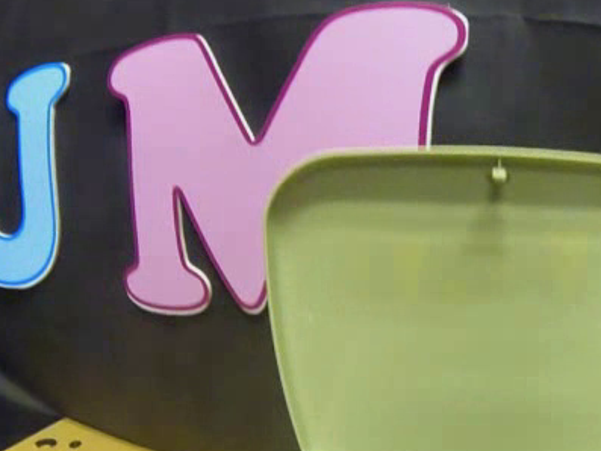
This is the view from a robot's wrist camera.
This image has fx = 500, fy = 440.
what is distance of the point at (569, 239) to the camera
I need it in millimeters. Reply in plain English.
From the viewpoint of this photo, the point at (569, 239) is 159mm away.
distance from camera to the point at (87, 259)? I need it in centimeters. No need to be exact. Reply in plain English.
From the viewpoint of this photo, the point at (87, 259) is 54cm away.
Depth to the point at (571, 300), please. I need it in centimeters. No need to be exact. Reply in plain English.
From where the picture was taken, the point at (571, 300) is about 16cm away.
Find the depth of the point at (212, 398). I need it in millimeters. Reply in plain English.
The point at (212, 398) is at a depth of 541mm.
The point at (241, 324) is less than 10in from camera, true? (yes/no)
no
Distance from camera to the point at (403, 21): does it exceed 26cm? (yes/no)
yes
